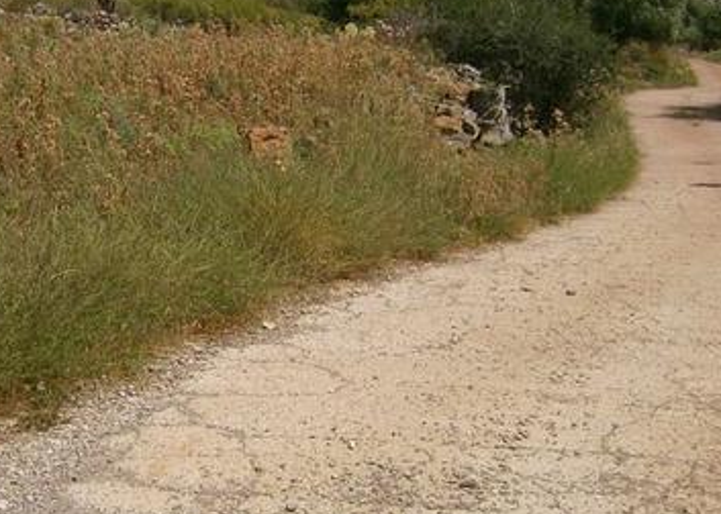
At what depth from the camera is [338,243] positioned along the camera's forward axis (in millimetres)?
7092

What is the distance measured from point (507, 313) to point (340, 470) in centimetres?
256

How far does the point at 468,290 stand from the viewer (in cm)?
693

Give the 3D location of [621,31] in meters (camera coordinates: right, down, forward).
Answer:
(8.45, -7.38, 36.71)

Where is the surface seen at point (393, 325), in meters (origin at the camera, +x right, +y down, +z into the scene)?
(0.17, 0.37, 6.03)

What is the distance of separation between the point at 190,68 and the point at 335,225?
8.03ft

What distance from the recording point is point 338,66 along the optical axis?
981cm

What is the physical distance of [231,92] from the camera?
873 centimetres

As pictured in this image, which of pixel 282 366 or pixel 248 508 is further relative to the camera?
pixel 282 366

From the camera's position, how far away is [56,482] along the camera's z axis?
3839 mm

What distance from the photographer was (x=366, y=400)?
190 inches

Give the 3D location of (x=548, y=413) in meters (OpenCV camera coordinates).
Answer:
(0.79, 0.66, 4.78)

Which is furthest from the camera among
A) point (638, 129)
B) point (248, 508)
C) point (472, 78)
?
point (638, 129)

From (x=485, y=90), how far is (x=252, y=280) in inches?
270

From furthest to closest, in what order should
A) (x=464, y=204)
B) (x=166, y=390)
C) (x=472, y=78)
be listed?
(x=472, y=78) → (x=464, y=204) → (x=166, y=390)

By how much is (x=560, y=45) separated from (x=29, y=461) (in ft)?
36.7

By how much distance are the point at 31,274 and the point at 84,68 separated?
3873 mm

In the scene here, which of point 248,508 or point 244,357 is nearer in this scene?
point 248,508

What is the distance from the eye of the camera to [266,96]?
878 centimetres

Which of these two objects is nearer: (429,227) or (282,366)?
(282,366)

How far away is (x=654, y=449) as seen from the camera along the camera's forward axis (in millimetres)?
4379

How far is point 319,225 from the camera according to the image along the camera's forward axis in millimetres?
7001

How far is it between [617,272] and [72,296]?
13.5 feet
